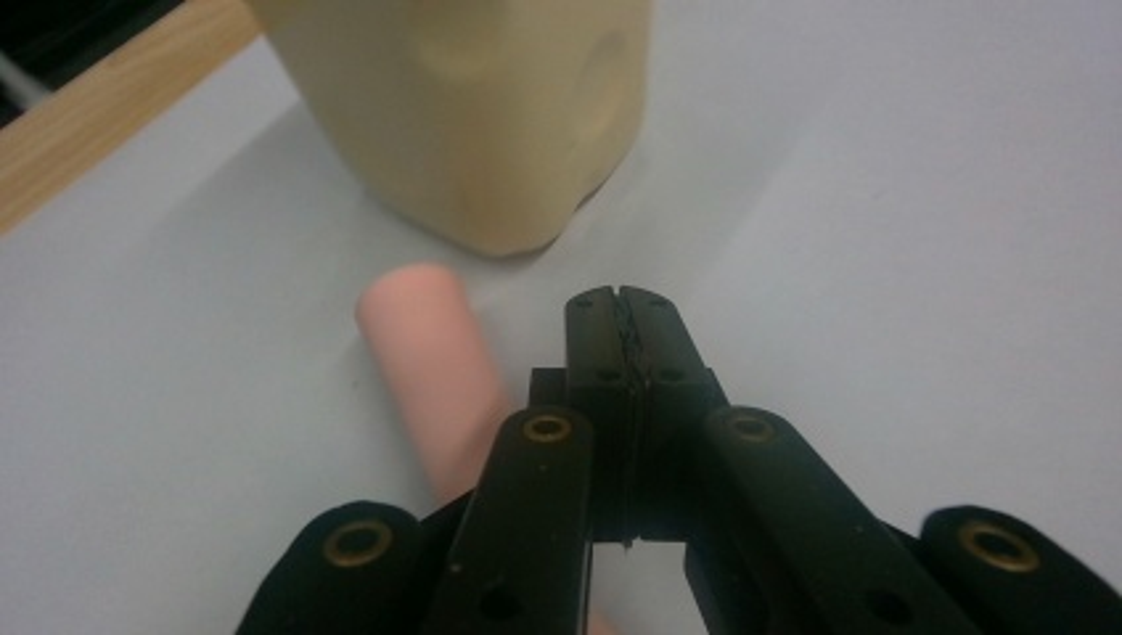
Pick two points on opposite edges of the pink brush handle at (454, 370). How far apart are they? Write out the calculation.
Actual size ≈ 2.6 cm
Opposite edges: (393, 398), (490, 355)
Size in the image = √((490 - 393)² + (398 - 355)²) = 106 px
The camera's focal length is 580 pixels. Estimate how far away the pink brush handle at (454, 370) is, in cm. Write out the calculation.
Depth = focal length · actual size / size in the image = 580 · 2.6 / 106 = 14.2 cm
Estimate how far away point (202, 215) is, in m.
0.207
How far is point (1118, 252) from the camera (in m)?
0.166
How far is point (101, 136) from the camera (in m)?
0.265
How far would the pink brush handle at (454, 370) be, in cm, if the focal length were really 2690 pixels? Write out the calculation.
Depth = focal length · actual size / size in the image = 2690 · 2.6 / 106 = 66.0 cm
